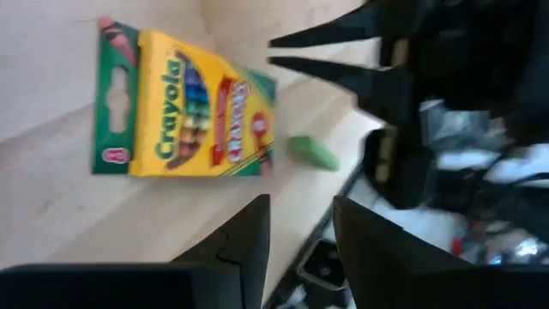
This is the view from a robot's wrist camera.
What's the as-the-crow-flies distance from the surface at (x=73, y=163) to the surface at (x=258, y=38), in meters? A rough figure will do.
0.14 meters

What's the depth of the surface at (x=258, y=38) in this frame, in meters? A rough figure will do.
0.20 meters

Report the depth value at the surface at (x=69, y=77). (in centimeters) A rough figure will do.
12 centimeters

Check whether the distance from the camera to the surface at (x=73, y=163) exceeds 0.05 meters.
Yes

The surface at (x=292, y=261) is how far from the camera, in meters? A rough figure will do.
0.25 meters

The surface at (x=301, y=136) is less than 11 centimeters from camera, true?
No

